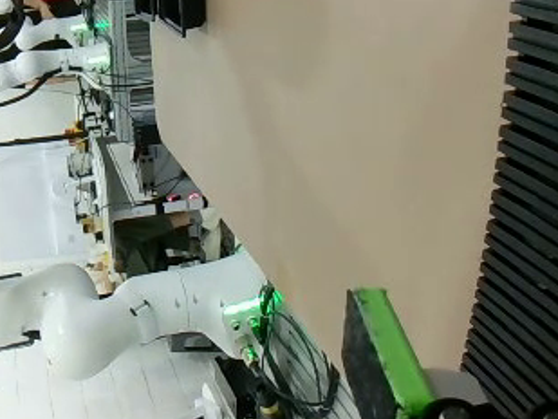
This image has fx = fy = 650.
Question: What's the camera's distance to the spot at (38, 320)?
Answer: 1120 mm

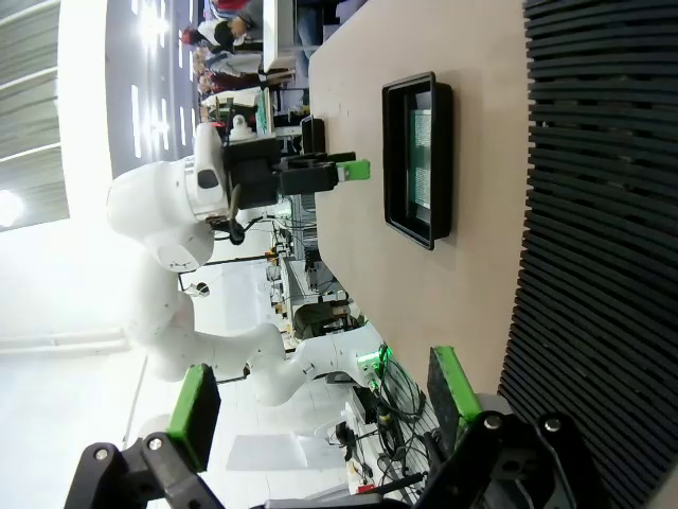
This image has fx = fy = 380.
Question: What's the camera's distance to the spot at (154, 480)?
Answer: 90 mm

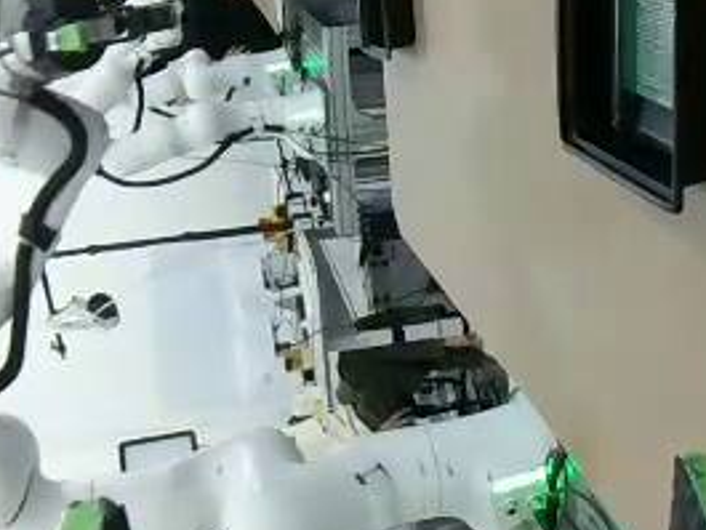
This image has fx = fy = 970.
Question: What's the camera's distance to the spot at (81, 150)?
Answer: 994 mm

